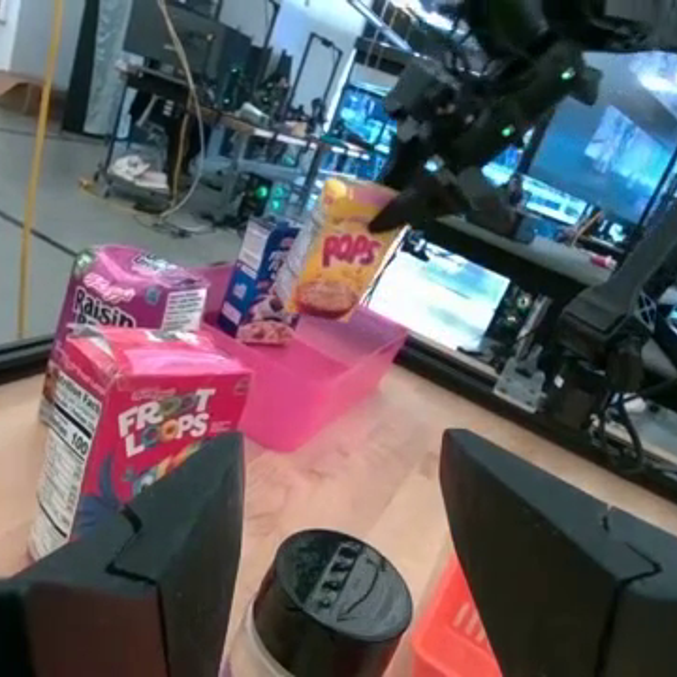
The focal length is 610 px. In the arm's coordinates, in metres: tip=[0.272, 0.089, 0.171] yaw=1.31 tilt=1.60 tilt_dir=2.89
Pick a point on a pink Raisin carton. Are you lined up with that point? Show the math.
Pink Raisin carton: pixel (132, 290)
Where the gripper would land, going straight down: below the picture
Error right in the picture ≈ -0.078 m
Error up in the picture ≈ 0.231 m
Picture right, in the arm's axes = (cos(yaw), sin(yaw)) = (cos(1.31), sin(1.31)) = (0.258, 0.966)
Picture up, in the arm's axes = (-sin(yaw), cos(yaw)) = (-0.966, 0.258)
Move = error right × picture right + error up × picture up = -0.078 × (0.258, 0.966) + 0.231 × (-0.966, 0.258) = (-0.243, -0.016) m
Goal = tip + move = (0.272, 0.089) + (-0.243, -0.016) = (0.029, 0.073) m
Distance to move = √((-0.243)² + (-0.016)²) = 0.244 m
Lined up (within 0.02 m)? 0.244 ≥ 0.02, so no
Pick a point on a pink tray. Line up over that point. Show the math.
Pink tray: pixel (320, 393)
Where the gripper would land, going straight down: below the picture
Error right in the picture ≈ 0.056 m
Error up in the picture ≈ 0.303 m
Picture right, in the arm's axes = (cos(yaw), sin(yaw)) = (cos(1.31), sin(1.31)) = (0.258, 0.966)
Picture up, in the arm's axes = (-sin(yaw), cos(yaw)) = (-0.966, 0.258)
Move = error right × picture right + error up × picture up = 0.056 × (0.258, 0.966) + 0.303 × (-0.966, 0.258) = (-0.278, 0.132) m
Goal = tip + move = (0.272, 0.089) + (-0.278, 0.132) = (-0.006, 0.221) m
Distance to move = √((-0.278)² + 0.132²) = 0.308 m
Lined up before moving (within 0.02 m)? 0.308 ≥ 0.02, so no
